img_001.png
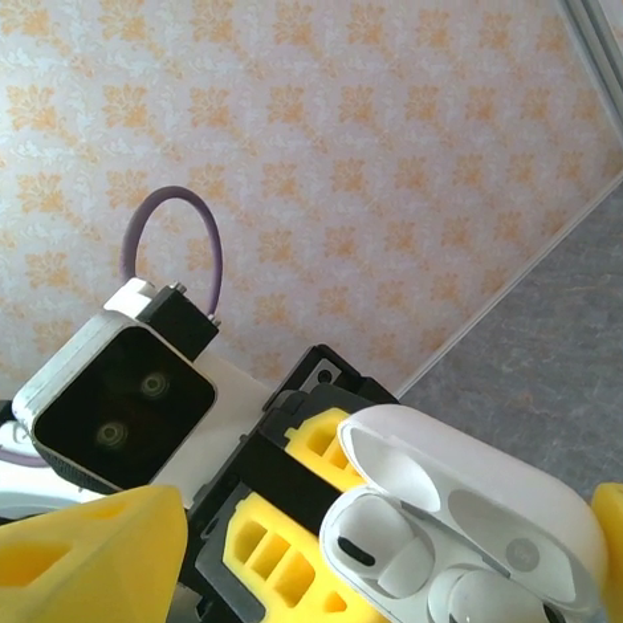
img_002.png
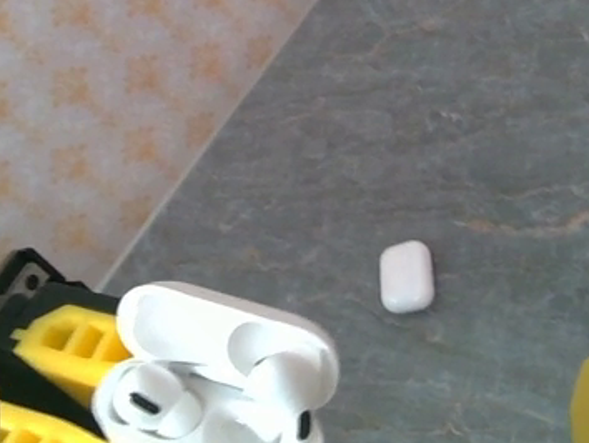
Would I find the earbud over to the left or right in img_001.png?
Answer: right
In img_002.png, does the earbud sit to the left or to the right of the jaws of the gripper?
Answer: left
